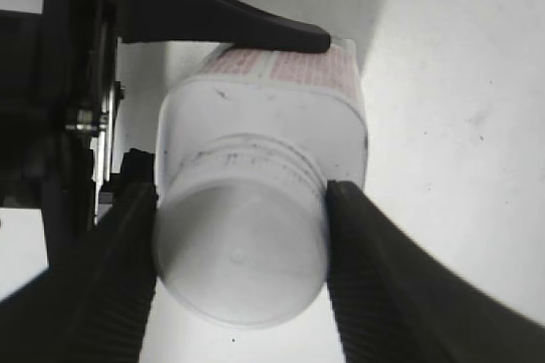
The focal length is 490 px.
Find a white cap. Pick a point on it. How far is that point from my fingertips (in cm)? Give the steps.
Where the fingertips would meet: at (243, 219), depth ≈ 12.1 cm
White cap: at (242, 239), depth ≈ 10.1 cm
Ahead = object depth - fingertip depth = 10.1 - 12.1 = -2.0 cm
Right of the fingertips ≈ 0.0 cm
Down from the fingertips ≈ 0.0 cm
Distance = sqrt(ahead^2 + right^2 + down^2) = sqrt((-2.0)^2 + 0.0^2 + 0.0^2) = 2.0 cm
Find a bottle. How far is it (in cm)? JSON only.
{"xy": [264, 124], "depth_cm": 11.9}
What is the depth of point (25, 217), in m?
0.279
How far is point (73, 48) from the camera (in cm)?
13.3
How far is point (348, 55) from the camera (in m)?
0.180
